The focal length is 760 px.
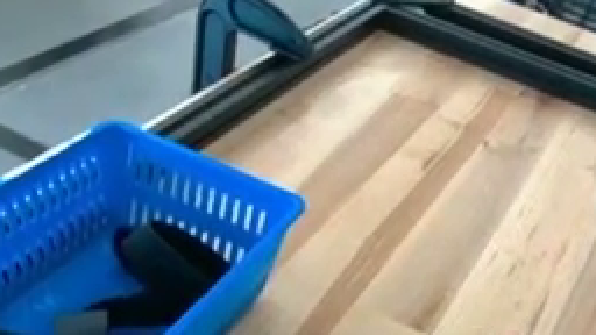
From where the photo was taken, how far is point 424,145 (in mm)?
530

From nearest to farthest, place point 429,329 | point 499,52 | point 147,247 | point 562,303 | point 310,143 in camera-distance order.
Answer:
point 147,247, point 429,329, point 562,303, point 310,143, point 499,52

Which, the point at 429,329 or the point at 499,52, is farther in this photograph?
the point at 499,52

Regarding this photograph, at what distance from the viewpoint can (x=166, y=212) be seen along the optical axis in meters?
0.397

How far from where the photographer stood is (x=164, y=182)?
1.287ft

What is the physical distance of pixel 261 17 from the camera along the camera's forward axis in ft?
1.909

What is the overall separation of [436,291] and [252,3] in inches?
11.17

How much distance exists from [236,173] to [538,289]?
182 mm

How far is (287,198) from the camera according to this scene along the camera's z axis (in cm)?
36.1

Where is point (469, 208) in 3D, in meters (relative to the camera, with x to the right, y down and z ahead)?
(0.109, 0.026, 0.473)

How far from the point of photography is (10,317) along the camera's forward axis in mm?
354

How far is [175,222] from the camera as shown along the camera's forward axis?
0.396m

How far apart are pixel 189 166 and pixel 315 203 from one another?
0.100 meters

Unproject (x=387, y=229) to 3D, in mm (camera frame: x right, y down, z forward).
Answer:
(54, 37, 446)

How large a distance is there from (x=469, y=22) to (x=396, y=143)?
23.3 cm

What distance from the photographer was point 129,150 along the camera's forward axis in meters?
0.395

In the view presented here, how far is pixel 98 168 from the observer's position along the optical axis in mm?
393

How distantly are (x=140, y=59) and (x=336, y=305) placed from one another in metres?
2.206

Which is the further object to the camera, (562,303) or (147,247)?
(562,303)

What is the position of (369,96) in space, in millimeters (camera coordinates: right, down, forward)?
(55, -53, 582)

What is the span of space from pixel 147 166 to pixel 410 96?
261 millimetres

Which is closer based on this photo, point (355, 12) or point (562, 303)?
point (562, 303)

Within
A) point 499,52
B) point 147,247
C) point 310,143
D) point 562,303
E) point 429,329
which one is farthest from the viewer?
point 499,52
